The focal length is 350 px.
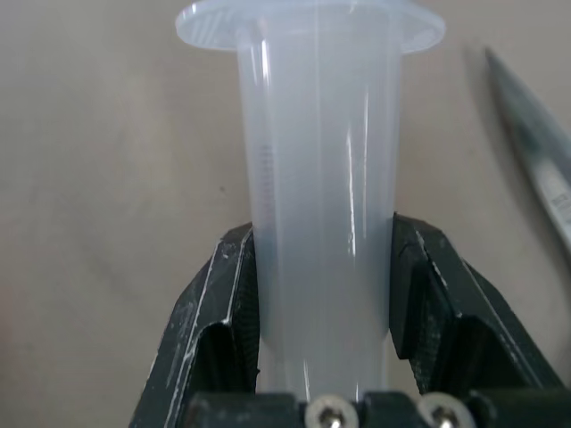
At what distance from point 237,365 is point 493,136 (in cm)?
12.4

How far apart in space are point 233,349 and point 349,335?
0.031 metres

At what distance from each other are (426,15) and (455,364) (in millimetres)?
74

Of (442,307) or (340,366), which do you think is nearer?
(442,307)

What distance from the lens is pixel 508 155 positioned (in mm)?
131

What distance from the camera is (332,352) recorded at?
0.083 meters

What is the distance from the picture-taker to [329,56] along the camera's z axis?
0.070 metres

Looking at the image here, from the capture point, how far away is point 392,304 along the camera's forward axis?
3.22 inches

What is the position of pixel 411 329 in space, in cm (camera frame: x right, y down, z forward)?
(2.7, 2.4, 7.2)

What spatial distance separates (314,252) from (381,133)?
30 mm

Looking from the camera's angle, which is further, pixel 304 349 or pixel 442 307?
pixel 304 349

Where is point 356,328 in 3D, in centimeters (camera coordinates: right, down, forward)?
(1.8, 2.7, 8.2)

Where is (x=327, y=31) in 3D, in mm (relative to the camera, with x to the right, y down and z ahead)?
(9, -37, 70)

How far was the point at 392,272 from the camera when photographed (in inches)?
3.17

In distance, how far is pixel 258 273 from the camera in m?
0.082

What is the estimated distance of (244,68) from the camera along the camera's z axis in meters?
0.079

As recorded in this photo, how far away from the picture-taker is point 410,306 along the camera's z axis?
0.071 meters

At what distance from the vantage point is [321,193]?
7.4 cm

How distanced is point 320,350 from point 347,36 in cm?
7.0

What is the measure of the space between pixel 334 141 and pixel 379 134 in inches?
0.43
